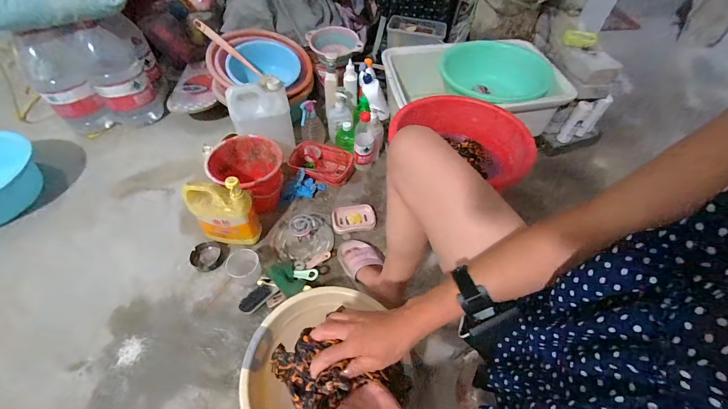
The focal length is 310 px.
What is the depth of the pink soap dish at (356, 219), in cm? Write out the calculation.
Edge pixels: (331, 222), (376, 216)
True span ≈ 13.8 cm
Span in pixels = √((376 − 331)² + (222 − 216)²) = 45 px
Distance from the camera = focal length × true span / span in pixels = 310 × 13.8 / 45 = 95.1 cm
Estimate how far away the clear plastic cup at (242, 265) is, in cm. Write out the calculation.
Edge pixels: (225, 264), (260, 264)
True span ≈ 9.0 cm
Span in pixels = 260 − 225 = 35 px
Distance from the camera = focal length × true span / span in pixels = 310 × 9.0 / 35 = 79.7 cm
